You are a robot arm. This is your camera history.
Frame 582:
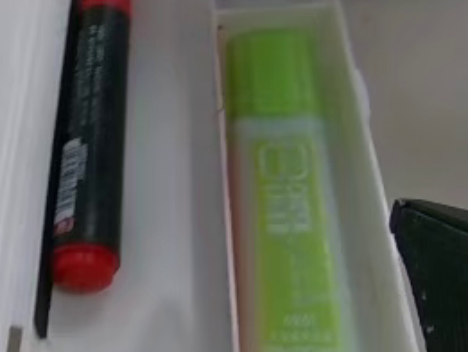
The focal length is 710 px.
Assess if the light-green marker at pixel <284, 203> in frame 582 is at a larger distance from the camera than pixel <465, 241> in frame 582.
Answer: Yes
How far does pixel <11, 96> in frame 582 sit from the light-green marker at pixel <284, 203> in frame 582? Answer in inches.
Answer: 3.3
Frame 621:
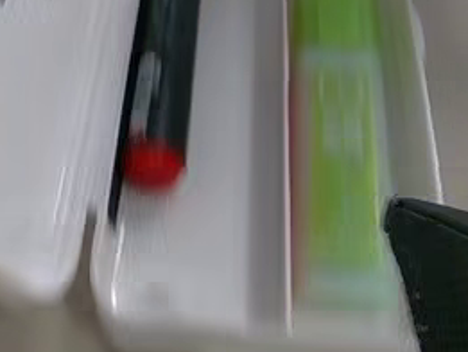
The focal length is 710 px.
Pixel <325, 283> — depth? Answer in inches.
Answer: 7.3
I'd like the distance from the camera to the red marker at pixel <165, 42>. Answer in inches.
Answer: 8.6
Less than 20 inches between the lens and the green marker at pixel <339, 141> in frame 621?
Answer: Yes
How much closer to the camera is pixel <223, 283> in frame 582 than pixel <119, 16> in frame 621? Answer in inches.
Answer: 1.5
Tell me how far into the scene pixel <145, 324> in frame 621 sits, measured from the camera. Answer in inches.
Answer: 7.0
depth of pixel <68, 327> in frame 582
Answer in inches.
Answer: 7.0
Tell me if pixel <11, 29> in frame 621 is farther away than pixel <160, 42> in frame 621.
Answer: No
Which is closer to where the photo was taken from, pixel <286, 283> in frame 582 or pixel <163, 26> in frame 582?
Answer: pixel <286, 283> in frame 582
